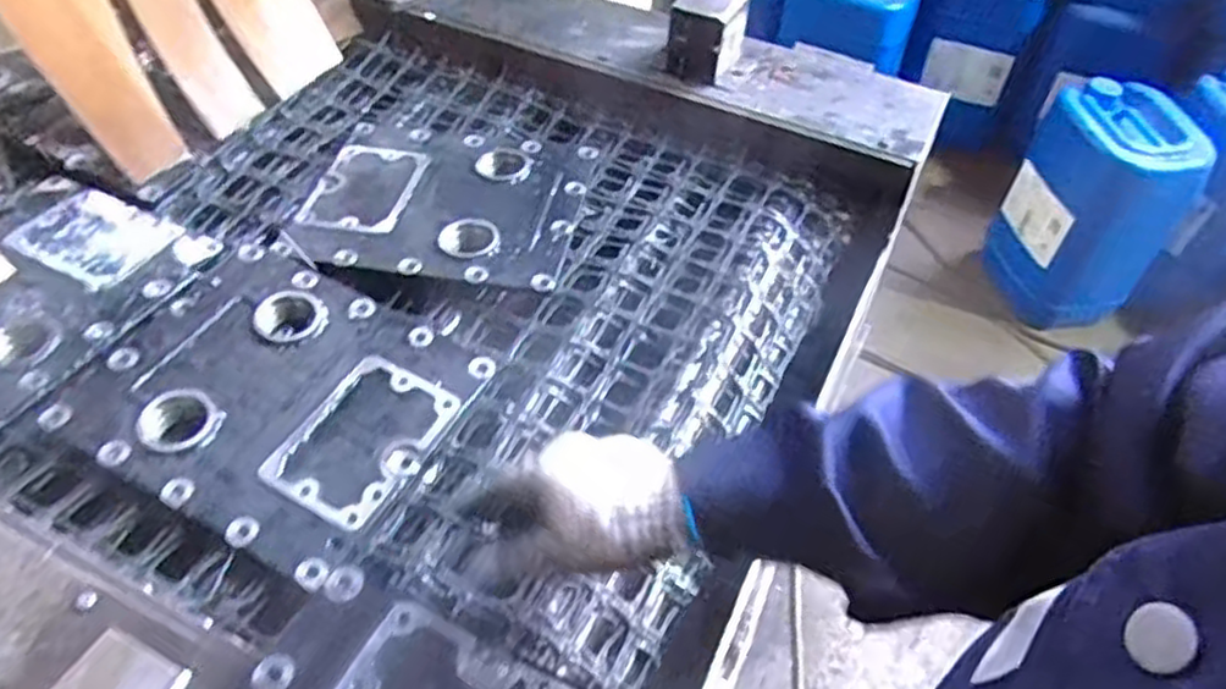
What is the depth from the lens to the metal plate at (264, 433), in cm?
62.5
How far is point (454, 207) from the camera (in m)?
0.762
